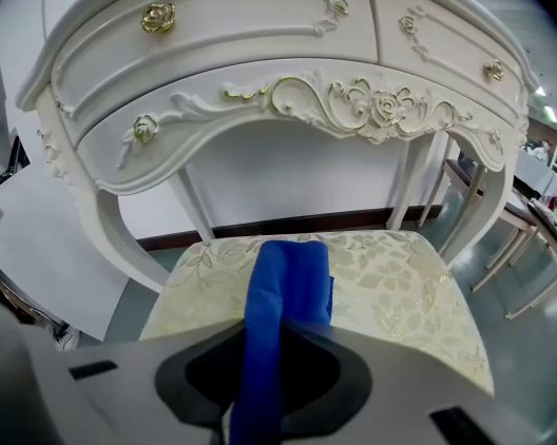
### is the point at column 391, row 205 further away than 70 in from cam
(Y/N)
N.

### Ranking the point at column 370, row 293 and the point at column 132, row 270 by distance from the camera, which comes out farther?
The point at column 132, row 270.

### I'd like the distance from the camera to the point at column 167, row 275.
13.4 in.

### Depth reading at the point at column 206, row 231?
25.2 in.

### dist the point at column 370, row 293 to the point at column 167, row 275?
17.1 in.

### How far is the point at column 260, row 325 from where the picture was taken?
3.4 in.

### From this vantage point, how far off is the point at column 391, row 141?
22.5 in.

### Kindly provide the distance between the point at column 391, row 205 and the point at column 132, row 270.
42.1 in.

